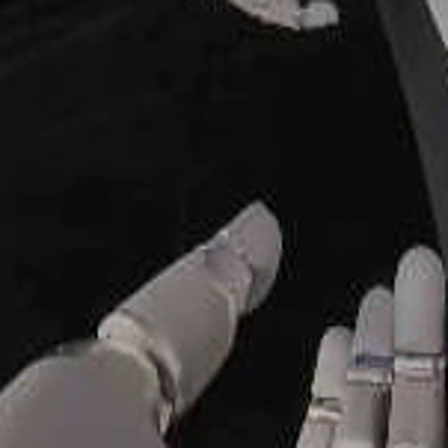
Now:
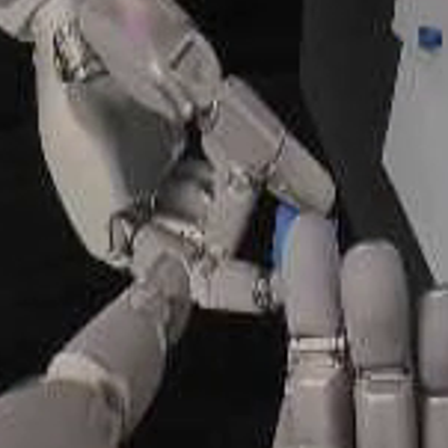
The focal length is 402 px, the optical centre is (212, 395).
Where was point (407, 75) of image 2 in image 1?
out of view
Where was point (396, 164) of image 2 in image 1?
out of view
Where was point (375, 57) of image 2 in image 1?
out of view
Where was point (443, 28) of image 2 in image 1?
out of view
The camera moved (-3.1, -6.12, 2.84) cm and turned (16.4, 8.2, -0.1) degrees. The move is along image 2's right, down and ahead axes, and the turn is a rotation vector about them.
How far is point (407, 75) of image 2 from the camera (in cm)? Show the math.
In image 1: out of view, so can't triangulate
Depth ≈ 25.7 cm
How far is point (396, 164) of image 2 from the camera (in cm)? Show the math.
In image 1: out of view, so can't triangulate
Depth ≈ 31.8 cm
